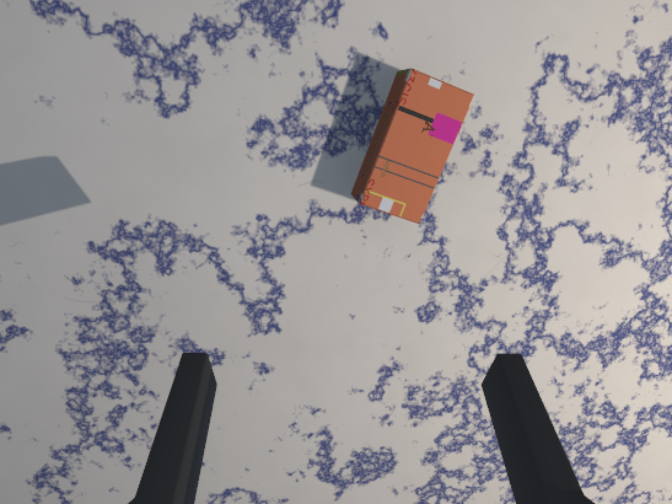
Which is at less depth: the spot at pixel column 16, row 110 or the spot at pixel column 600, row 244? spot at pixel column 16, row 110
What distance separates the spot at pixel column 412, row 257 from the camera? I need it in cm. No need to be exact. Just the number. 29
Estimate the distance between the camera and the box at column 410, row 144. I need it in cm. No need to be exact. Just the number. 24
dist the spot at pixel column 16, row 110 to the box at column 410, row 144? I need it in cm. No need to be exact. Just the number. 22
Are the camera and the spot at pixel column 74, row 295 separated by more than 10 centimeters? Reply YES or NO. YES.
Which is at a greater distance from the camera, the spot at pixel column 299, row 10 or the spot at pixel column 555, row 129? spot at pixel column 555, row 129
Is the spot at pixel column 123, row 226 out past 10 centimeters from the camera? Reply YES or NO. YES.
